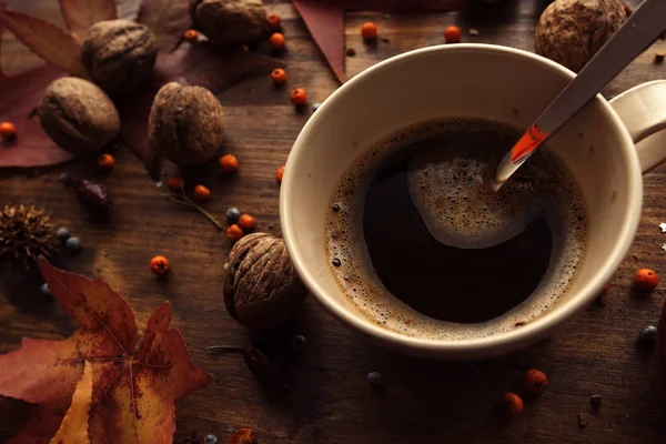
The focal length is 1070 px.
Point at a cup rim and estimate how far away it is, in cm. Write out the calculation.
Location: (503, 336)
Edge pixels: (283, 233), (636, 226)
Apparent size = √((636 − 283)² + (233 − 226)²) = 353 px
Actual size ≈ 10.2 cm
Depth = focal length × actual size ÷ apparent size = 1070 × 10.2 ÷ 353 = 30.9 cm
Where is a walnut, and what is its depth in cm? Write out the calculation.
Location: (261, 282)
Edge pixels: (254, 233), (268, 328)
Apparent size = √((268 − 254)² + (328 − 233)²) = 96 px
Actual size ≈ 3.4 cm
Depth = focal length × actual size ÷ apparent size = 1070 × 3.4 ÷ 96 = 37.9 cm
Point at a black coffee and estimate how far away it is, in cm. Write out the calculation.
Location: (460, 208)
Edge pixels: (326, 230), (584, 234)
Apparent size = √((584 − 326)² + (234 − 230)²) = 258 px
Actual size ≈ 8.8 cm
Depth = focal length × actual size ÷ apparent size = 1070 × 8.8 ÷ 258 = 36.5 cm
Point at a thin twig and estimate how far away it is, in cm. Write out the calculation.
Location: (192, 204)
Edge pixels: (160, 191), (223, 226)
Apparent size = √((223 − 160)² + (226 − 191)²) = 72 px
Actual size ≈ 2.8 cm
Depth = focal length × actual size ÷ apparent size = 1070 × 2.8 ÷ 72 = 41.6 cm
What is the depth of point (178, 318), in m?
0.397
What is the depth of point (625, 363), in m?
0.362
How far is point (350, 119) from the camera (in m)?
0.363
